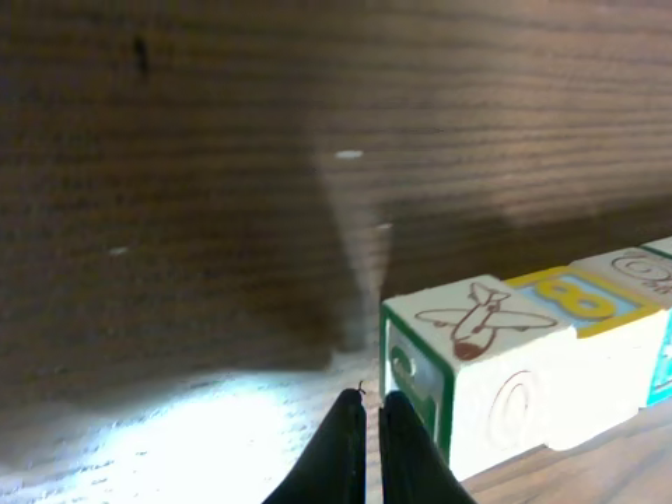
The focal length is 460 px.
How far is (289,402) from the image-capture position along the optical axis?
105 mm

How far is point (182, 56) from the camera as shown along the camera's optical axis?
0.07m

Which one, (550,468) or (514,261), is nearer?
(514,261)

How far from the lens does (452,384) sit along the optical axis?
79mm

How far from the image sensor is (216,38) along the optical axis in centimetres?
7.6

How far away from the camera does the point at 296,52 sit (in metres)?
0.08

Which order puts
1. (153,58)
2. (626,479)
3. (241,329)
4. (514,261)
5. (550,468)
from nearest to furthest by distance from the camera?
(153,58)
(241,329)
(514,261)
(550,468)
(626,479)

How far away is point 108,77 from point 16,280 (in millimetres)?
36

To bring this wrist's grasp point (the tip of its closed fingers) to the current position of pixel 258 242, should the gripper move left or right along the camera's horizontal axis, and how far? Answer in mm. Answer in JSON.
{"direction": "left", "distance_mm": 22}

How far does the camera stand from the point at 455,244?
0.11 meters

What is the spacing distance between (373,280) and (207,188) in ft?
0.14

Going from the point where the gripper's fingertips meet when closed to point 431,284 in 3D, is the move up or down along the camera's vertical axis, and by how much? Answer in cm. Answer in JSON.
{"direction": "up", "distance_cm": 2.6}

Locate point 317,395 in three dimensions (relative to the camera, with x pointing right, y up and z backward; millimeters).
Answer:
(-4, -34, -108)

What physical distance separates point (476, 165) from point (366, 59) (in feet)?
0.12

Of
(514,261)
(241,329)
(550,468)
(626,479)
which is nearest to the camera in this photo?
(241,329)

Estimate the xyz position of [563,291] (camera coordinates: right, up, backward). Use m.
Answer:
(0.056, -0.010, -0.108)

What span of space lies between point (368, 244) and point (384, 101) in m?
0.03

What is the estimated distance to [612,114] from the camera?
0.12m

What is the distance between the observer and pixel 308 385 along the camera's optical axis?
0.11 meters

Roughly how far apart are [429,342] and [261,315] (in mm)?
35

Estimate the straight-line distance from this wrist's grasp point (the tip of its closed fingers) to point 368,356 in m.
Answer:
0.02

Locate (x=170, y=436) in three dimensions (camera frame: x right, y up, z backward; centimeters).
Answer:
(-3.4, -3.8, -9.6)

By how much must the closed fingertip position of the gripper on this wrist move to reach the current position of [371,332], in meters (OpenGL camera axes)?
(0.002, 0.015, -0.013)

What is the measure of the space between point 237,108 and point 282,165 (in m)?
0.01

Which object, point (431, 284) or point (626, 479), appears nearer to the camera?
point (431, 284)

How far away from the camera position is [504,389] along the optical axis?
0.273 ft

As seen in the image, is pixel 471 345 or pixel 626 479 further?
pixel 626 479
